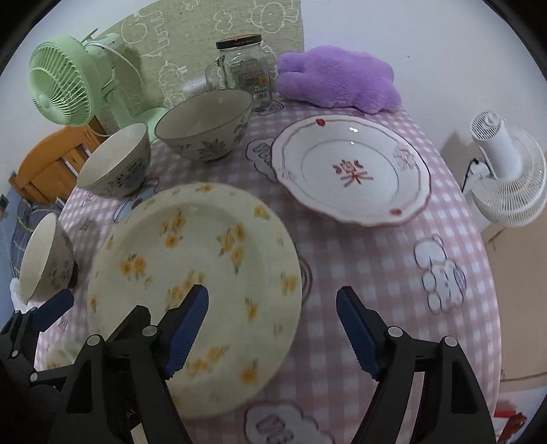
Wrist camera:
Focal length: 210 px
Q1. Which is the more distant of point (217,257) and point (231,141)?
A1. point (231,141)

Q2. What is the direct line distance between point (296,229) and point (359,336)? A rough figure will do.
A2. 131 millimetres

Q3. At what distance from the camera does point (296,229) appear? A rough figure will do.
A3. 198 millimetres

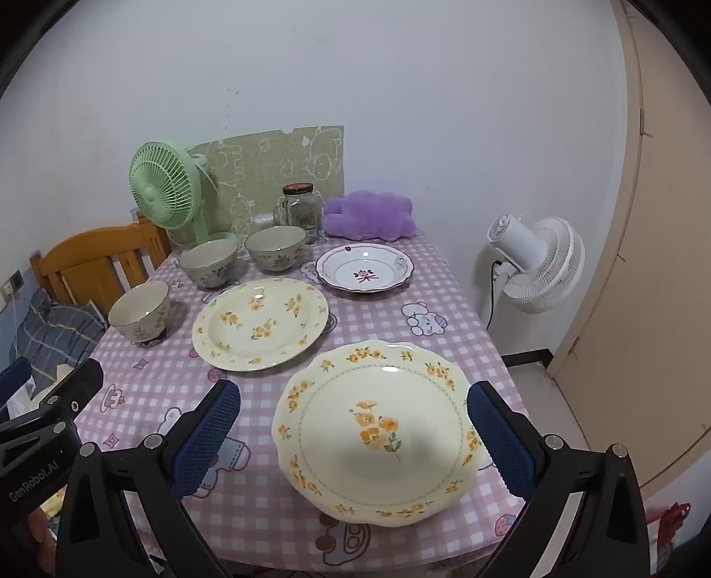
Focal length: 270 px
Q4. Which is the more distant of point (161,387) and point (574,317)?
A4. point (574,317)

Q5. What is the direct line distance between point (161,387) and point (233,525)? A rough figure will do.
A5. 222 millimetres

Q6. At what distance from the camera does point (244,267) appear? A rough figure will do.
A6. 564 millimetres

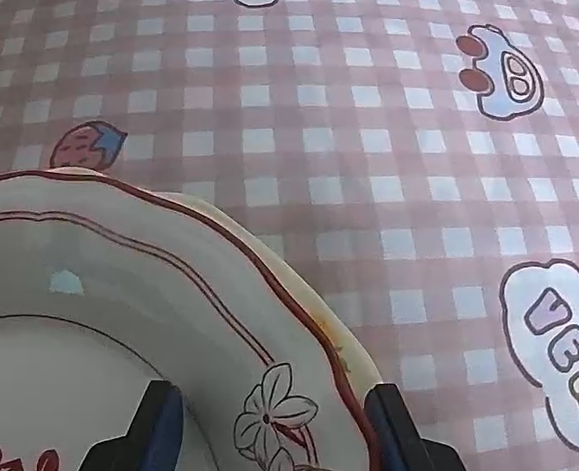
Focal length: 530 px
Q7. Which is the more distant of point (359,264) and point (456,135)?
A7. point (456,135)

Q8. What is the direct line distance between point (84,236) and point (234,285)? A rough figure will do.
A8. 46 millimetres

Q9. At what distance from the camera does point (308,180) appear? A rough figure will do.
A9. 205 millimetres

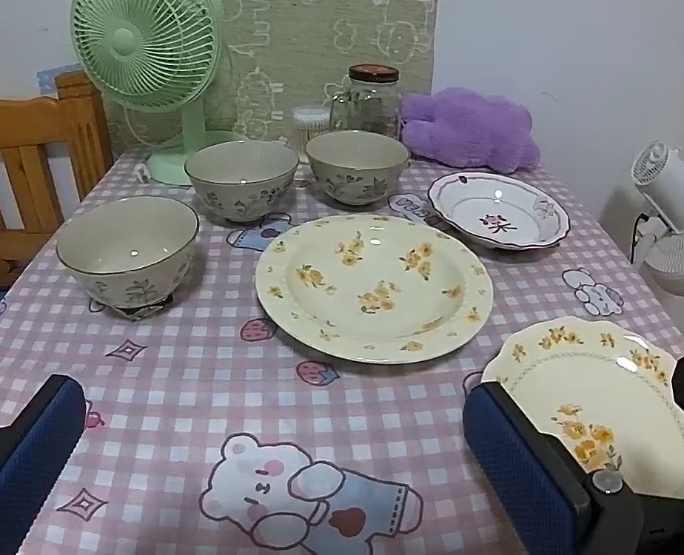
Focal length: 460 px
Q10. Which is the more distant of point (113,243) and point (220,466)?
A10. point (113,243)

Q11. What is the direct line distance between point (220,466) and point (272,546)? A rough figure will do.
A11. 66 millimetres

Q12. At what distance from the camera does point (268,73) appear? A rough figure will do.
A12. 670 millimetres

